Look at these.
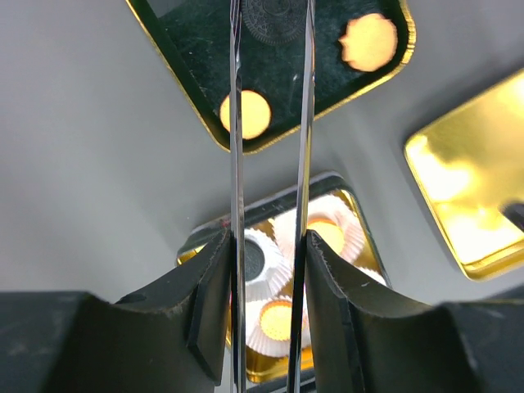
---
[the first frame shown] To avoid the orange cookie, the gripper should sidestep left.
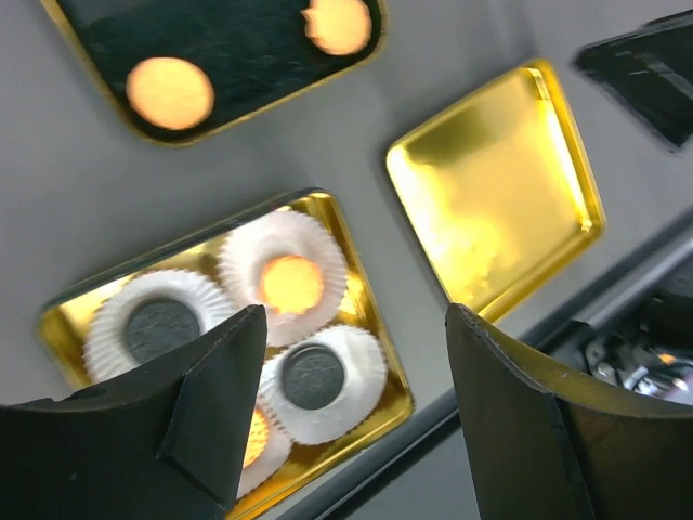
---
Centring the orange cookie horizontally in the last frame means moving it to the right.
